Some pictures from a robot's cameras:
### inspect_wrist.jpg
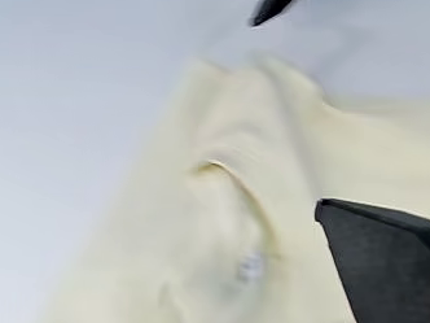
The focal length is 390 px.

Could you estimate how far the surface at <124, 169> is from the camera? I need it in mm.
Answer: 306 mm
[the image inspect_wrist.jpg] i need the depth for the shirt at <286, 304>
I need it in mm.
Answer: 213 mm
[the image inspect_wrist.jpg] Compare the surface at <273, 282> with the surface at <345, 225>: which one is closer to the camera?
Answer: the surface at <345, 225>
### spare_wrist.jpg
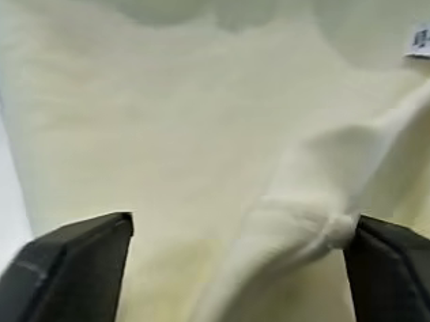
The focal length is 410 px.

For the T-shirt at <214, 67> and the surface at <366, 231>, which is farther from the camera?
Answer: the T-shirt at <214, 67>
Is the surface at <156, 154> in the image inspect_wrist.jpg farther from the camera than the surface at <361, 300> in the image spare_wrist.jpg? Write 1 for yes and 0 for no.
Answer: 1
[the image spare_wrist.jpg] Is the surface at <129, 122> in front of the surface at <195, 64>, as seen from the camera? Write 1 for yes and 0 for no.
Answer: 1
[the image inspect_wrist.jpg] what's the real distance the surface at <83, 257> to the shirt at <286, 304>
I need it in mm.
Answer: 131 mm
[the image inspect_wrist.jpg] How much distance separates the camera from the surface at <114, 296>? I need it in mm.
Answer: 222 mm
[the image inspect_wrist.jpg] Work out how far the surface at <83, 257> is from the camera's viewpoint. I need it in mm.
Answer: 247 mm
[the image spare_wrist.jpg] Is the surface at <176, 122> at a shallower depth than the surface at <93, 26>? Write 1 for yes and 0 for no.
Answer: 1
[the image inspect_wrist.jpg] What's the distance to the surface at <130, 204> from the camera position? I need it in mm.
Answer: 277 mm
